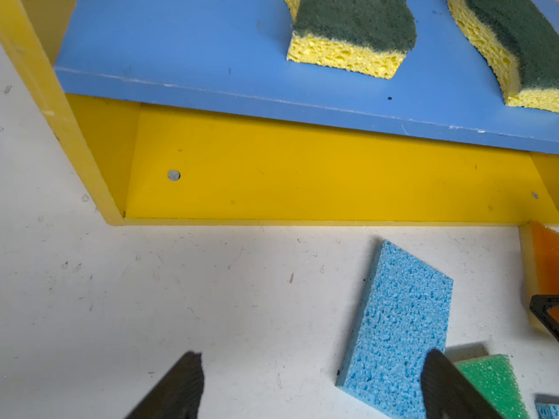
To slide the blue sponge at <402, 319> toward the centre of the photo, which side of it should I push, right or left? Right
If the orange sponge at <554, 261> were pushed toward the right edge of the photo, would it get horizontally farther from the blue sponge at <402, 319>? Yes
